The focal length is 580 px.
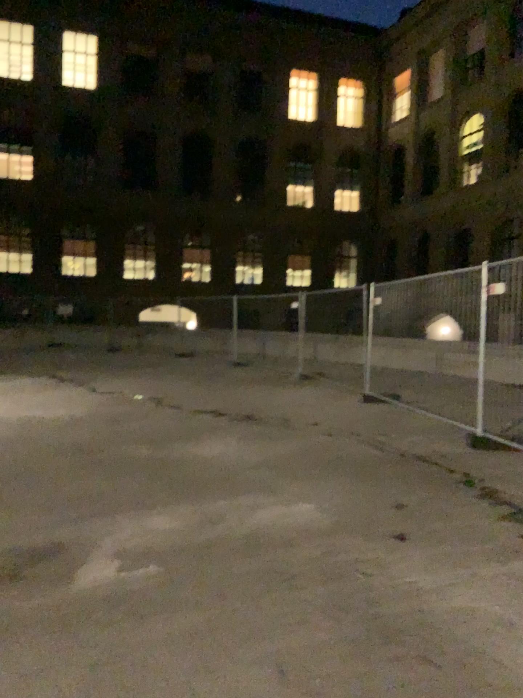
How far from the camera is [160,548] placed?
3.25 metres

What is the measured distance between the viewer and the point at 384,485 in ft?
15.0

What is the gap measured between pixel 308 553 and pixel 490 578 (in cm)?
93

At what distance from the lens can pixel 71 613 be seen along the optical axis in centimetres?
251

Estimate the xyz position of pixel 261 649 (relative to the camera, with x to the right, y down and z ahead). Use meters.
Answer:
(0.00, 1.18, 2.24)

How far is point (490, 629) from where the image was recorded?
7.91ft

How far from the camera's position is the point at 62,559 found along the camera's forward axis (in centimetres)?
310

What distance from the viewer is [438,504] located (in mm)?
4129

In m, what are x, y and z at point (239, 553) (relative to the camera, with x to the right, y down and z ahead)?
(-0.11, 1.15, 3.18)

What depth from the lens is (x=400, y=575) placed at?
2.93 m

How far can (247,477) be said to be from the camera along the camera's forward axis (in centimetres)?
474

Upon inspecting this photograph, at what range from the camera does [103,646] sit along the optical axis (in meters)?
2.26

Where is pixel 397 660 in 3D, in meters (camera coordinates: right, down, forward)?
(0.51, 1.18, 2.17)

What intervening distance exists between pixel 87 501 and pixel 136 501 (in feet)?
1.11
